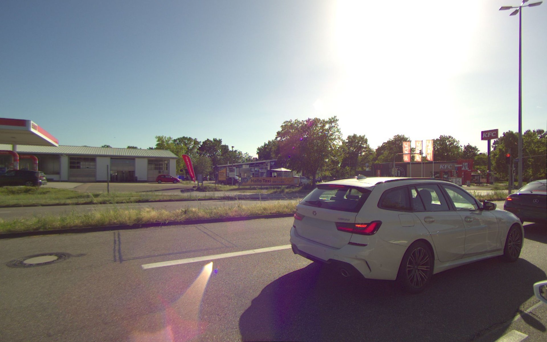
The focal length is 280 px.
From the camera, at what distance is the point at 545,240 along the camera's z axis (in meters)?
6.61

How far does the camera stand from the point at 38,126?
29.2 metres

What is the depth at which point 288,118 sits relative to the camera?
31.4 metres

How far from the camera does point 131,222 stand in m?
7.60

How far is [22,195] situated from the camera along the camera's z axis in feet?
63.2

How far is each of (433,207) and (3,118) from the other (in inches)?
1355

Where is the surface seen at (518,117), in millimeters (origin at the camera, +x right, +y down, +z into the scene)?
(18767, -4146, 21702)

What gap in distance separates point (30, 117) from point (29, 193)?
10759 mm

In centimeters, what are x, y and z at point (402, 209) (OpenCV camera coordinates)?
(167, 47, 370)

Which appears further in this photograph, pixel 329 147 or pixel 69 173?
pixel 69 173

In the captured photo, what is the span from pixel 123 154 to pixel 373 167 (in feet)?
201

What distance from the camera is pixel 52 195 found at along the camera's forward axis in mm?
20035

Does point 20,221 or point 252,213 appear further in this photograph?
point 252,213

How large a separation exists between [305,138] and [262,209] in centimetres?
2522

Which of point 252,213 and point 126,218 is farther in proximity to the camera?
point 252,213

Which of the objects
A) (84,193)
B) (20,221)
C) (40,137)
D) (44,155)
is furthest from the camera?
(44,155)

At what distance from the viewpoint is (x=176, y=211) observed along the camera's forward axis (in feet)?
28.8

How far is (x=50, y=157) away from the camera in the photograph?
149 ft

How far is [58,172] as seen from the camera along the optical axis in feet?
150

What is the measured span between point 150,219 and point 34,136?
35496 mm

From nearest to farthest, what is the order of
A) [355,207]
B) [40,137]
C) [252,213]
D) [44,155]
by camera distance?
[355,207]
[252,213]
[40,137]
[44,155]

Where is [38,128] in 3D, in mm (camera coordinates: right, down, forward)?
(-24773, -4454, 29303)

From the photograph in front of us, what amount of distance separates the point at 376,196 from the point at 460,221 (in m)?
1.61
